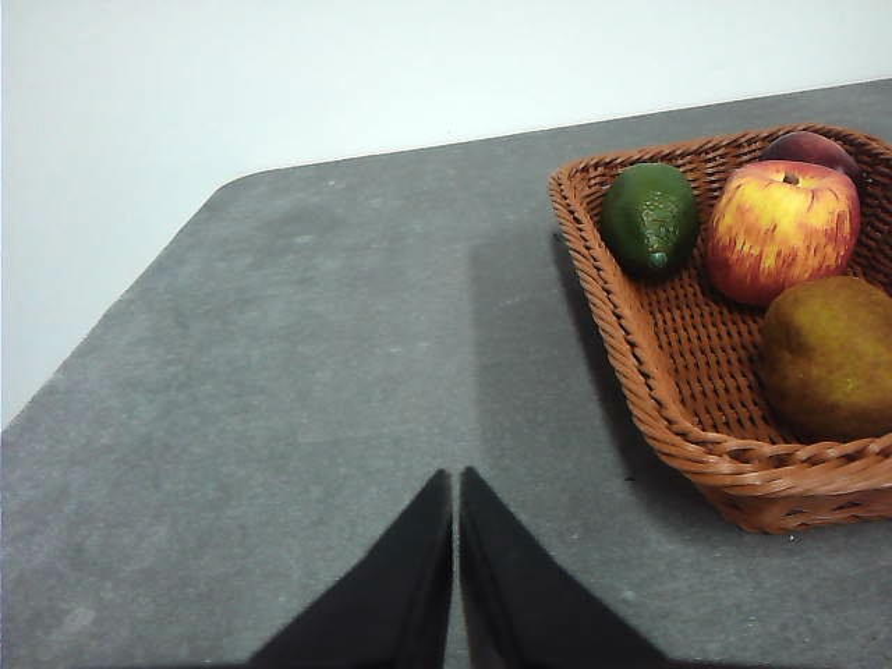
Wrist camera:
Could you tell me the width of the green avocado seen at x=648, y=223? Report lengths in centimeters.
5.5

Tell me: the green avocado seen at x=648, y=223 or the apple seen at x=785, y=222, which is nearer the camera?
apple

